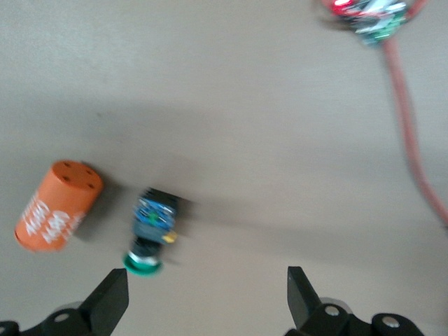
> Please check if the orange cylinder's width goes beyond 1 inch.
Yes.
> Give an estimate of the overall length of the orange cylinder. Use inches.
About 3.6 inches.
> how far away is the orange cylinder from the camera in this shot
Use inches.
About 9.1 inches.
